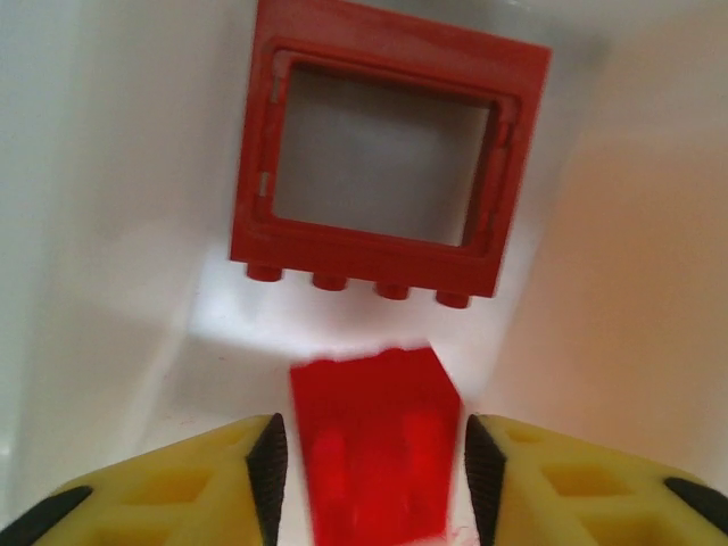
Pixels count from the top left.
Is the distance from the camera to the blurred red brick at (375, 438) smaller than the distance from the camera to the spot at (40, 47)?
yes

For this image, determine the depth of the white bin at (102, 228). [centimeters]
approximately 12.9cm

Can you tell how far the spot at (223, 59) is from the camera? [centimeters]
approximately 12.2cm

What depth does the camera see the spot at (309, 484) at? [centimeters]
approximately 9.5cm

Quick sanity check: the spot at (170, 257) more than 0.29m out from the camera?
no

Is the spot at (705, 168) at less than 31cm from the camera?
yes

